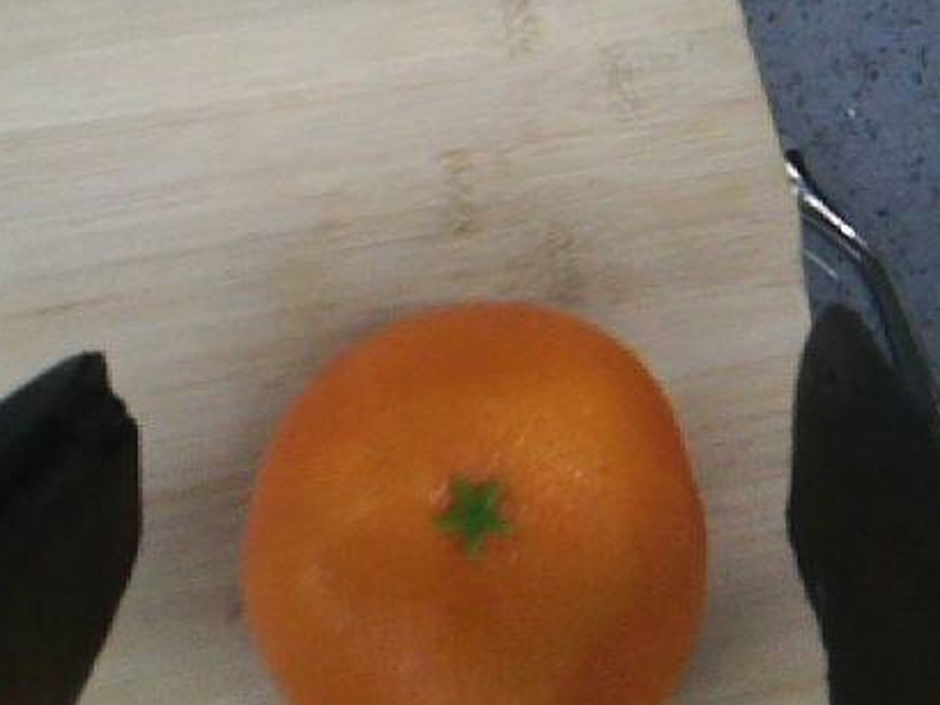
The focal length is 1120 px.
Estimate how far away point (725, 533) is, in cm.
21.7
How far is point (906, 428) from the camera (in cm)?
9.5
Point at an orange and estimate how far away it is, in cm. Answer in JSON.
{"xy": [474, 536], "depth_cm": 16.0}
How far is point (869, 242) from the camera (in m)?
0.251
